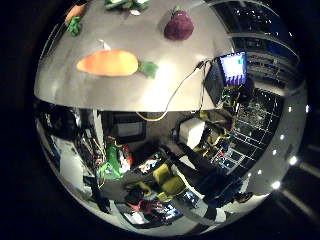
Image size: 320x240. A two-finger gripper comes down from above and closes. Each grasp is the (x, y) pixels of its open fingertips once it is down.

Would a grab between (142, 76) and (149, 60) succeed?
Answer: Yes

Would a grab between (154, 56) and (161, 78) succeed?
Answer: No

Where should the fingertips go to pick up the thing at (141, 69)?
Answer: [[143, 59], [152, 82]]

